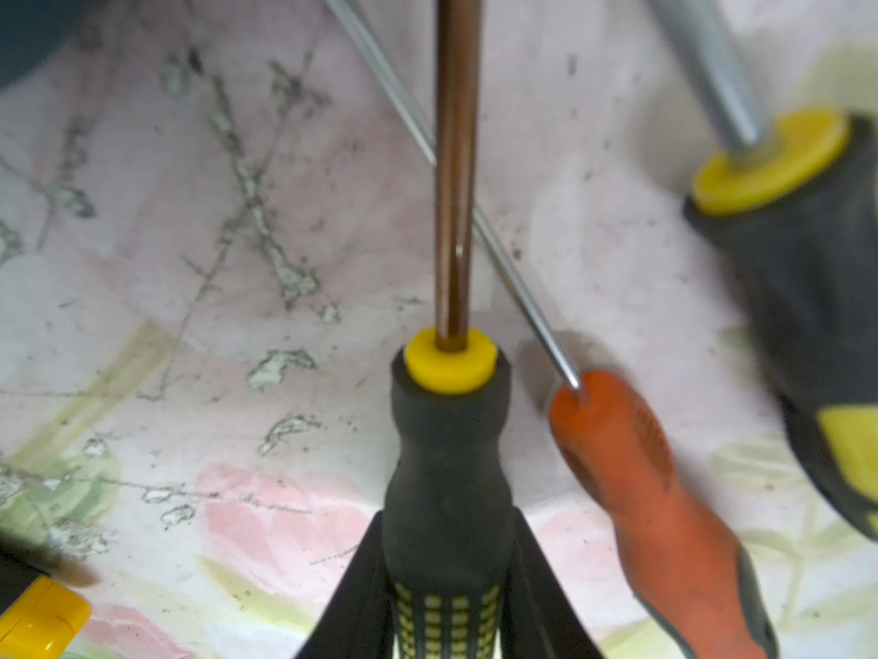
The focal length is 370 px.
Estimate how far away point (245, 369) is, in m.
0.082
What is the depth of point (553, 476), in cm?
9.1
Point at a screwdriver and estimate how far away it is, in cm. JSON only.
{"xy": [688, 568], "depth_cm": 7.2}
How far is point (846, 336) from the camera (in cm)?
4.9
